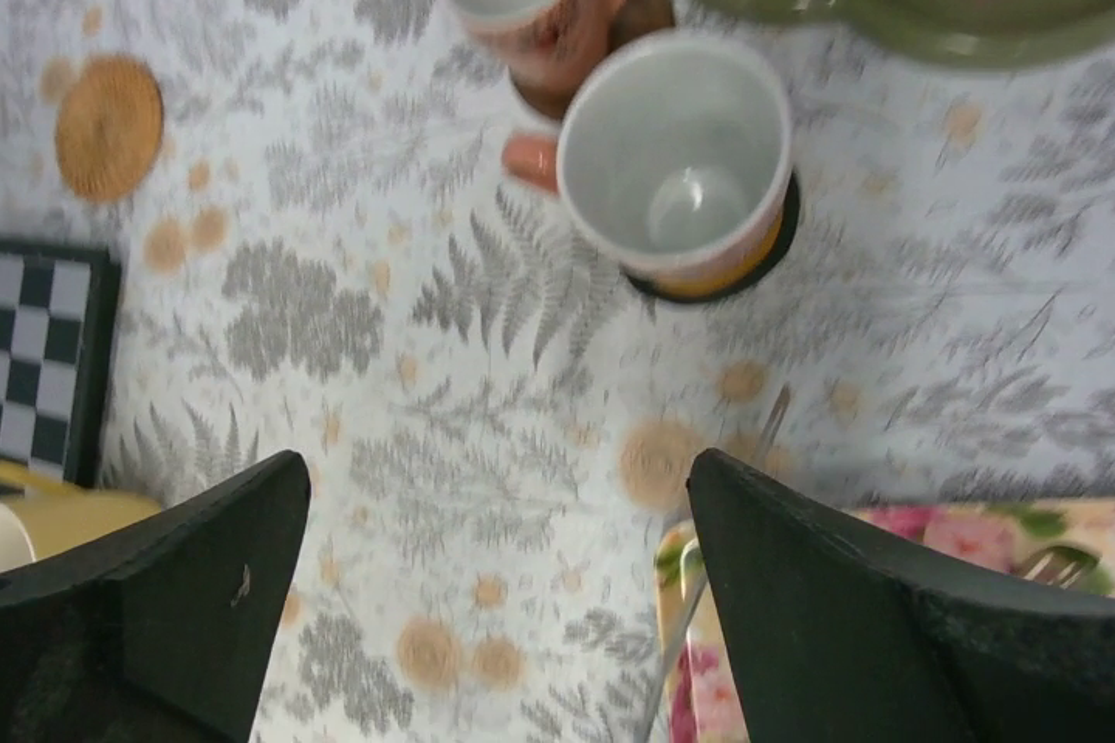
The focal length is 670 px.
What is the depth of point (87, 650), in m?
0.071
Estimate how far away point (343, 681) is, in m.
0.400
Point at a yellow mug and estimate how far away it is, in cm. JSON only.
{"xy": [14, 530], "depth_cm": 38.0}
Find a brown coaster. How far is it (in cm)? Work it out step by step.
Location: (110, 115)
Edge pixels: (103, 202), (114, 55)
Size in pixels = sqrt((114 - 103)^2 + (202 - 55)^2) = 147 px
Actual size: about 10.9 cm
Distance from the camera = focal length * actual size / size in pixels = 670 * 10.9 / 147 = 49.7 cm
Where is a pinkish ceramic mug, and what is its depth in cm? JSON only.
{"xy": [666, 163], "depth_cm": 32.2}
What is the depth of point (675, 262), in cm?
23.4
